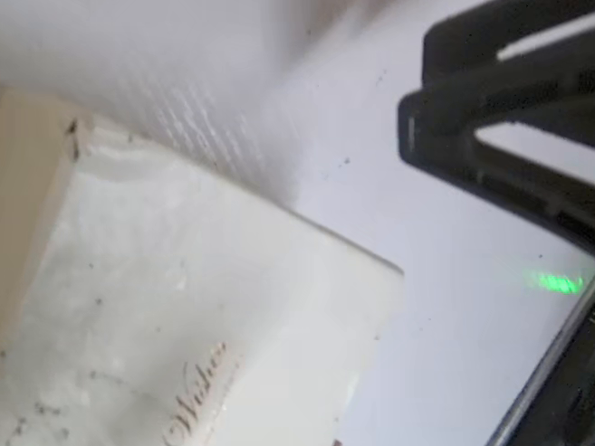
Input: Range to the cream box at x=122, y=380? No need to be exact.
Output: I'd estimate 10 centimetres.
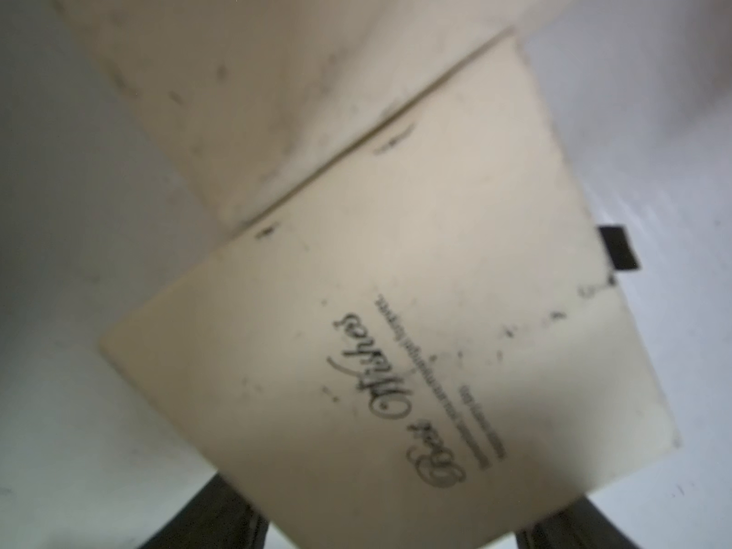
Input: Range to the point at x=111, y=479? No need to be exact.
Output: I'd estimate 11 centimetres.
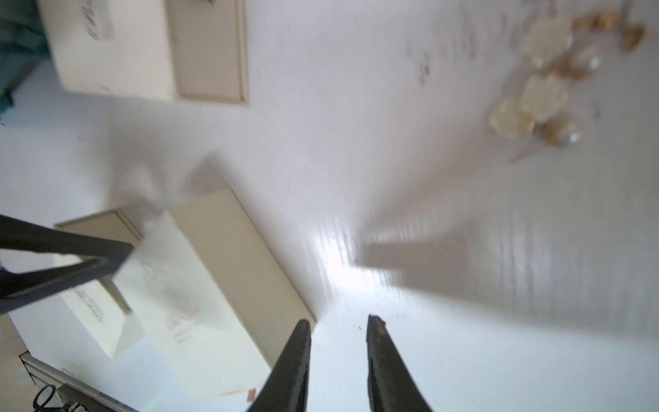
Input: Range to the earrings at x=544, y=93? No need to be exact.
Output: I'd estimate 7 centimetres.
